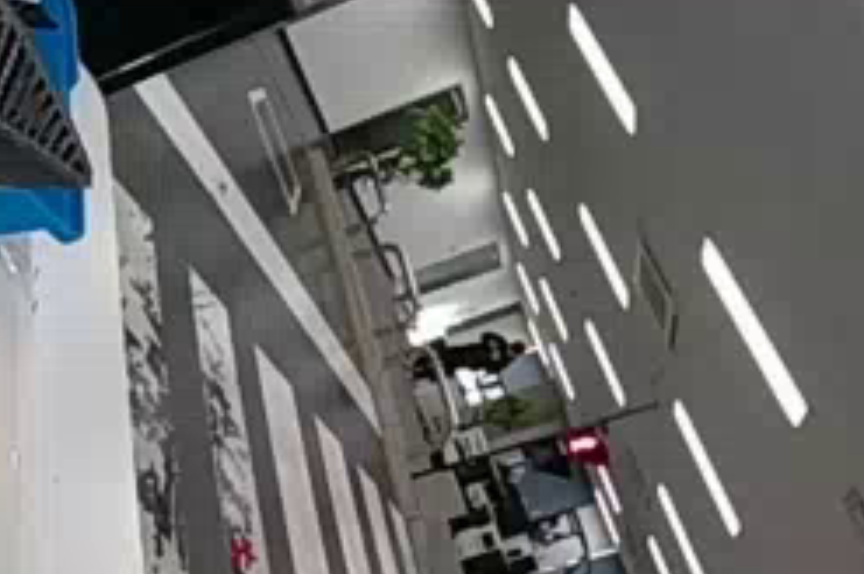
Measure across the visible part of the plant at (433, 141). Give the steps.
True span: about 84.3 cm
Edge pixels: (421, 182), (443, 108)
Span in the image = sqrt((443 - 421)^2 + (182 - 108)^2) = 77 px
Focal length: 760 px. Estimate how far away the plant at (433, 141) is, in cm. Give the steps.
Depth = focal length * true span / span in the image = 760 * 84.3 / 77 = 832.1 cm
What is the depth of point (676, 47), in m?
4.263
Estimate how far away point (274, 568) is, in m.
3.235
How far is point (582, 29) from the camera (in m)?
5.659
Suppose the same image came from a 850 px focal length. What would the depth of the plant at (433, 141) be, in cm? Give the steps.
Depth = focal length * true span / span in the image = 850 * 84.3 / 77 = 930.6 cm
